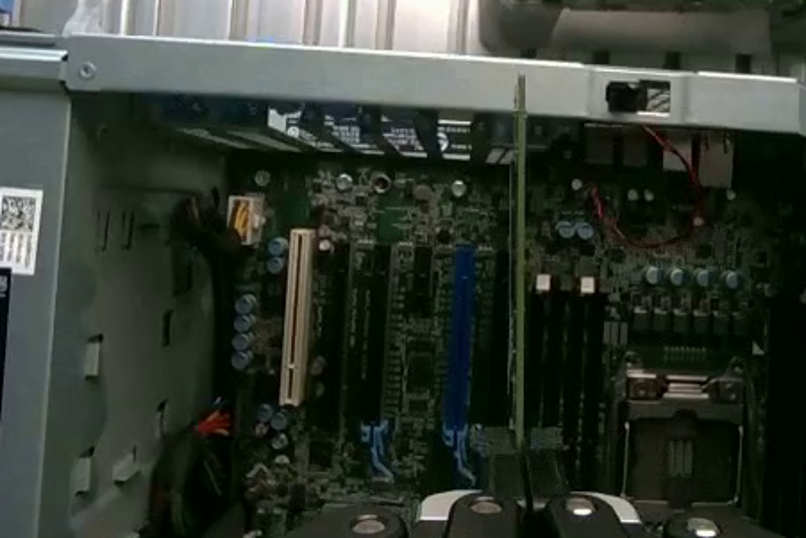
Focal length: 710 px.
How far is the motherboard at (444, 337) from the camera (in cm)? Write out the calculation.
Physical size: about 26.9 cm
Opposite edges: (232, 349), (764, 320)
Size in pixels = sqrt((764 - 232)^2 + (349 - 320)^2) = 533 px
Depth = focal length * physical size / size in pixels = 710 * 26.9 / 533 = 35.8 cm
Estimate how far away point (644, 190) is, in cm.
36.2
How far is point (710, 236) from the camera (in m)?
0.364
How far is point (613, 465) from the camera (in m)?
0.354
